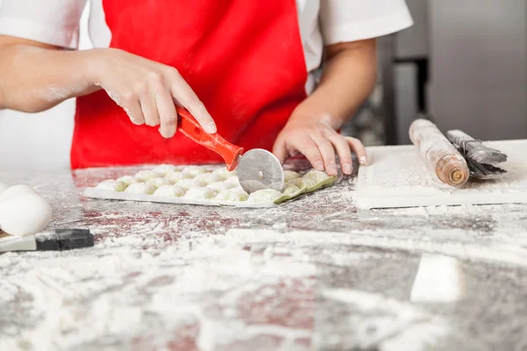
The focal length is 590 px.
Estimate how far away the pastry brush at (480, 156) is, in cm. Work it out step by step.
Edges: (449, 141), (505, 170)
True size across the view ≈ 9.9 cm
Size in the image = √((505 − 449)² + (170 − 141)²) = 63 px
Distance from the camera = focal length × true size / size in the image = 590 × 9.9 / 63 = 92.7 cm
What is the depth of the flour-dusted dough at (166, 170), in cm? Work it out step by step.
Edges: (152, 170), (180, 169)
True size across the view ≈ 5.6 cm
Size in the image = √((180 − 152)² + (170 − 169)²) = 28 px
Distance from the camera = focal length × true size / size in the image = 590 × 5.6 / 28 = 118.0 cm
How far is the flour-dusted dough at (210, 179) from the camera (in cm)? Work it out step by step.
Edges: (193, 179), (224, 178)
True size across the view ≈ 5.7 cm
Size in the image = √((224 − 193)² + (179 − 178)²) = 31 px
Distance from the camera = focal length × true size / size in the image = 590 × 5.7 / 31 = 108.5 cm
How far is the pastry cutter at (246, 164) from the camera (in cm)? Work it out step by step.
Edges: (177, 129), (284, 183)
True size across the view ≈ 19.8 cm
Size in the image = √((284 − 177)² + (183 − 129)²) = 120 px
Distance from the camera = focal length × true size / size in the image = 590 × 19.8 / 120 = 97.3 cm
